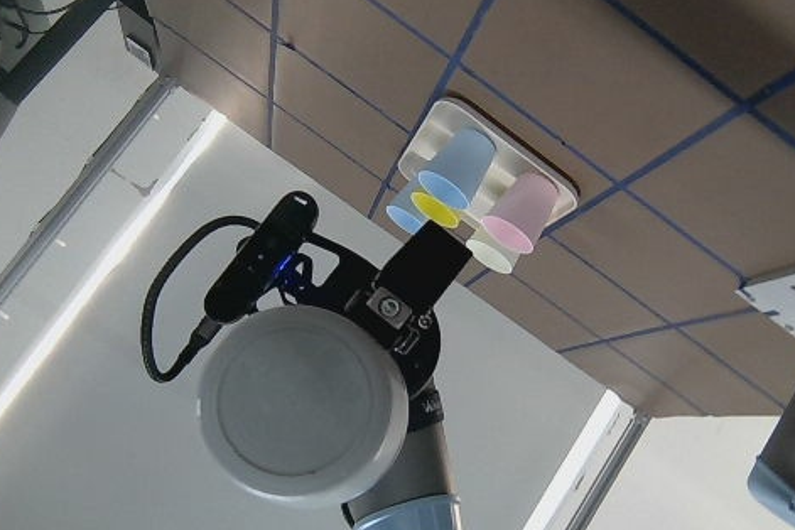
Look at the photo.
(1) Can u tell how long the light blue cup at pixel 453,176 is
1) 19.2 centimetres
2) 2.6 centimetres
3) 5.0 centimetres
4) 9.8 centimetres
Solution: 4
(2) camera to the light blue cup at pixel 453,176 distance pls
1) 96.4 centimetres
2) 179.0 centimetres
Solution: 1
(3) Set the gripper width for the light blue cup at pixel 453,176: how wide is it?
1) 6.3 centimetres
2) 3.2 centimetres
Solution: 1
